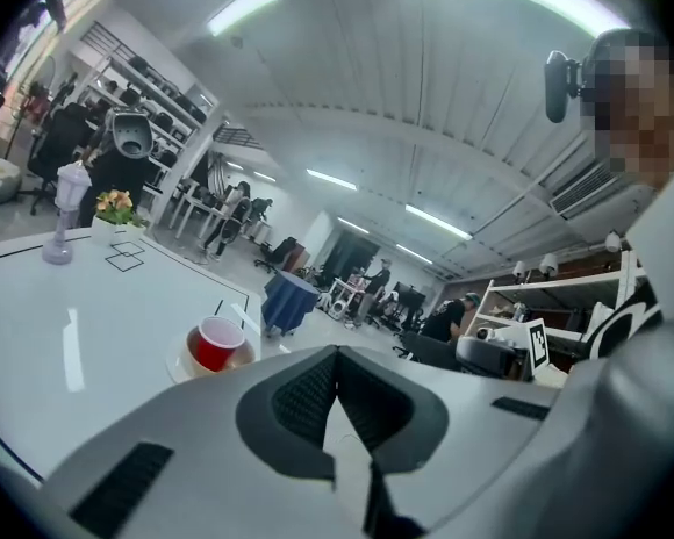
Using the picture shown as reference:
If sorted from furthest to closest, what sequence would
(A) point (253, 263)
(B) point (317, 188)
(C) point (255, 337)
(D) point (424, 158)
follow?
(B) point (317, 188) → (A) point (253, 263) → (D) point (424, 158) → (C) point (255, 337)

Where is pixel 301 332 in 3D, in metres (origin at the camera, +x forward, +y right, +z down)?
(2.347, -0.488, 0.882)

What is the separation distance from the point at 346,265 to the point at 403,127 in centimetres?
359.6

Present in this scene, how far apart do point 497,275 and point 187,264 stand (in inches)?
184.40

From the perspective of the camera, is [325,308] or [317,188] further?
[317,188]

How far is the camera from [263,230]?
15.442 ft

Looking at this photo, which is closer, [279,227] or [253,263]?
[253,263]

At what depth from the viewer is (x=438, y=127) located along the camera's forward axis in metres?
1.457

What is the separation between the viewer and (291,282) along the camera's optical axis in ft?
5.586

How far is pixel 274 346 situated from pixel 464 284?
4866mm

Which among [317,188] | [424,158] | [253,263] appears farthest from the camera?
[317,188]

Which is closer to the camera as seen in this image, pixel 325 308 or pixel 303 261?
pixel 325 308

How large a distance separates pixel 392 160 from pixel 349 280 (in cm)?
268.8

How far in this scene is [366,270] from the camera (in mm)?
4846

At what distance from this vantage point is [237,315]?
448 mm

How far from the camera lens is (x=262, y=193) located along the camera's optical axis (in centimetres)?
472.2

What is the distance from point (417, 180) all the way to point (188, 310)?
3217 mm

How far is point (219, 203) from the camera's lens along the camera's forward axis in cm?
299.6

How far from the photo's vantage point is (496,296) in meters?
2.235

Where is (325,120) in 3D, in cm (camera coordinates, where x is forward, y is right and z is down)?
(201.6, -14.9, -210.1)

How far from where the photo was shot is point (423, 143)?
5.335 ft

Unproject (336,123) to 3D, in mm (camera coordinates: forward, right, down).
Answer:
(1993, -1, -2003)

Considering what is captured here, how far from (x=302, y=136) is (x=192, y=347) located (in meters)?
3.839
